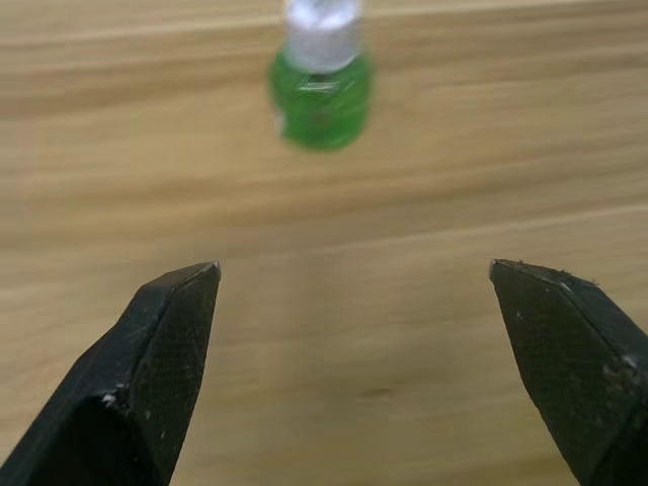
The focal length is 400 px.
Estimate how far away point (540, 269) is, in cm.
8.6
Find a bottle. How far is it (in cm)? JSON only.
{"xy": [322, 91], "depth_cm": 15.5}
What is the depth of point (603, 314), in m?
0.067
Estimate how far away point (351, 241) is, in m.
0.162
